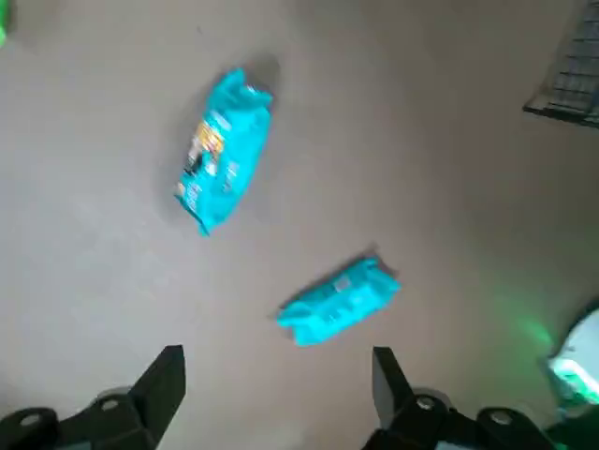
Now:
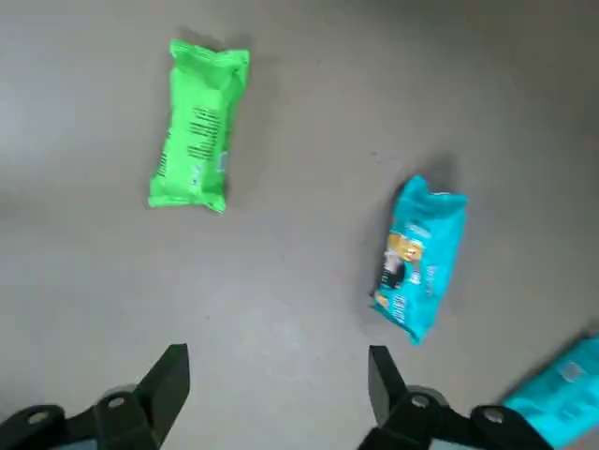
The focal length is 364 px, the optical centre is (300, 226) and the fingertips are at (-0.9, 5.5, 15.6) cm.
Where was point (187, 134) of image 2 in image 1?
out of view
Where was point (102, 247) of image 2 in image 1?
out of view
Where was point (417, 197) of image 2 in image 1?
[233, 90]
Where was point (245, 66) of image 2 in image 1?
out of view
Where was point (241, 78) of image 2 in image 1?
out of view
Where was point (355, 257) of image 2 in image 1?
[165, 141]
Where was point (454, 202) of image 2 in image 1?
[260, 99]
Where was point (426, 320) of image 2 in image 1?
[218, 213]
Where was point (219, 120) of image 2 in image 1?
out of view
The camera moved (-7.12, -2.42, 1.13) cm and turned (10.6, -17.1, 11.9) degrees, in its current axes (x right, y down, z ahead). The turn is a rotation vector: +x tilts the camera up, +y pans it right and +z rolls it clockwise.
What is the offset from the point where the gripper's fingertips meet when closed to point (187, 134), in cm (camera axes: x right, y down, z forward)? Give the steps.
In image 1: out of view, so can't triangulate
Depth by eye ≈ 25.5 cm
Right of the camera = (x - centre x) × depth / focal length = (187 - 300) × 25.5 / 364 = -7.9 cm
Down from the camera = (y - centre y) × depth / focal length = (134 - 226) × 25.5 / 364 = -6.4 cm
Offset = (right, down, depth) - fingertips = (-7.9, -6.4, 25.5) - (-0.9, 5.5, 15.6) = (-7.0, -11.9, 9.9) cm
Between the fingers? no
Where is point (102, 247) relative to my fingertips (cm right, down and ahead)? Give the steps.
In image 1: out of view, so can't triangulate
Depth by eye ≈ 32.0 cm
Right of the camera ≈ -17.6 cm
Down from the camera ≈ 1.8 cm
Offset = (right, down, depth) - fingertips = (-17.6, 1.8, 32.0) - (-0.9, 5.5, 15.6) = (-16.7, -3.7, 16.4) cm
Between the fingers? no
